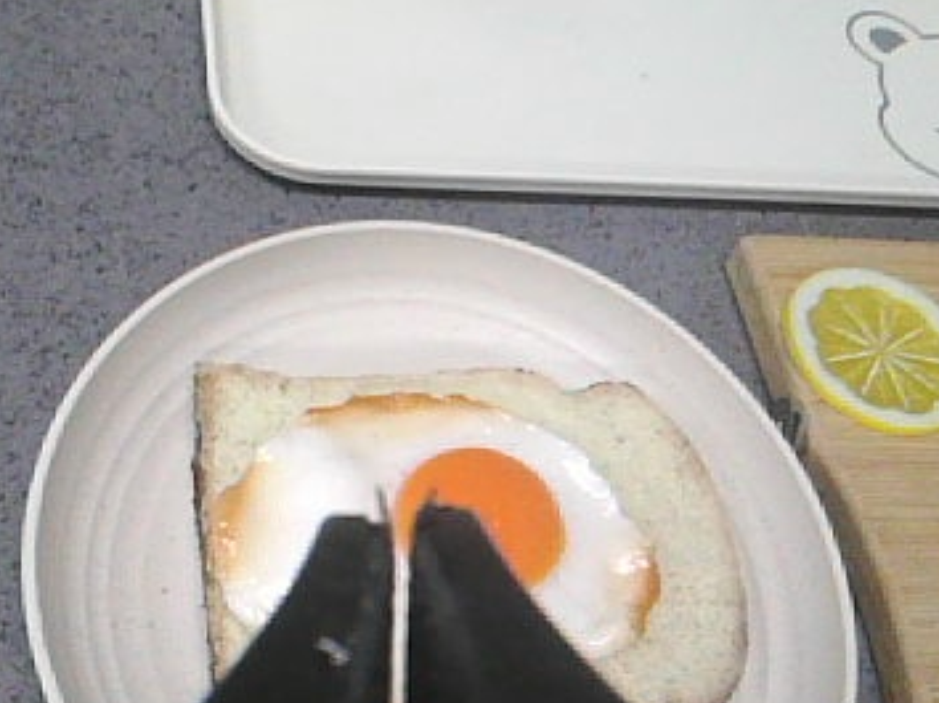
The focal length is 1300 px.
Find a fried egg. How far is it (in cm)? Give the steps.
Location: (380, 457)
Edge pixels: (218, 499), (648, 539)
Size in pixels = √((648 - 218)² + (539 - 499)²) = 432 px
True size ≈ 10.8 cm
Distance from the camera = focal length × true size / size in pixels = 1300 × 10.8 / 432 = 32.5 cm
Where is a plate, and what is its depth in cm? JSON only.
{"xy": [356, 298], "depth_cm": 37.0}
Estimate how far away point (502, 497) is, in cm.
31.9
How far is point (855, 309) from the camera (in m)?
0.39
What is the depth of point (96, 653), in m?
0.29
